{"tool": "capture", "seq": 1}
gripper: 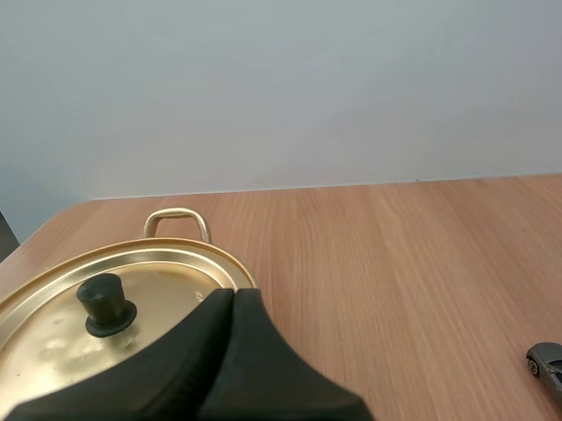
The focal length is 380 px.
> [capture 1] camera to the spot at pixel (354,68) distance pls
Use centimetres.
42.7 centimeters
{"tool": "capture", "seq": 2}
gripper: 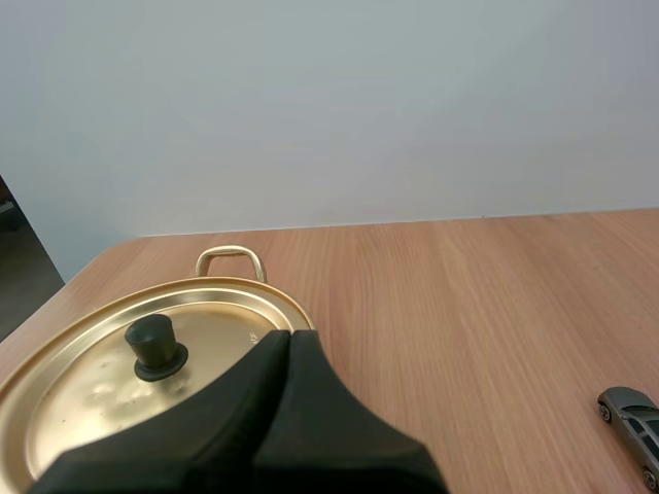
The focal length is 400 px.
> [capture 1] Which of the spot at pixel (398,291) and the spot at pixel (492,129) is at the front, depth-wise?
the spot at pixel (398,291)
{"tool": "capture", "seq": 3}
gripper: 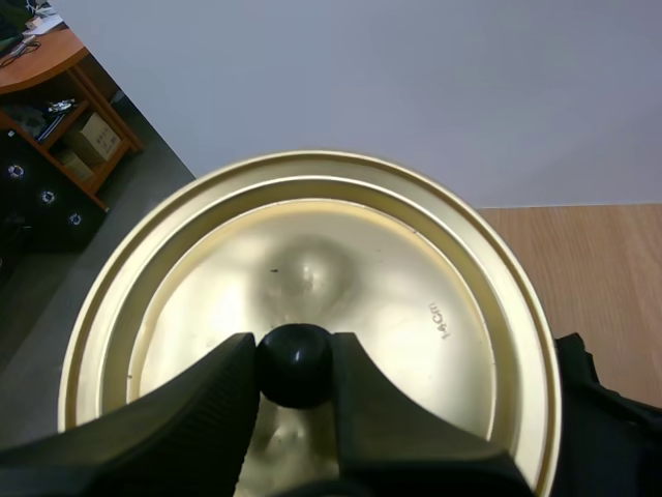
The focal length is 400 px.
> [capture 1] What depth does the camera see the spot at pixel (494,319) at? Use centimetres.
28.6 centimeters
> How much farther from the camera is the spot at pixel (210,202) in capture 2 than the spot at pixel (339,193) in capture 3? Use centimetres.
34.7 centimeters
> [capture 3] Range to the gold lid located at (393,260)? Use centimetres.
15.3 centimeters
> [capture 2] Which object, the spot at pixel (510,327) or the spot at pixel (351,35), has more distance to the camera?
the spot at pixel (351,35)
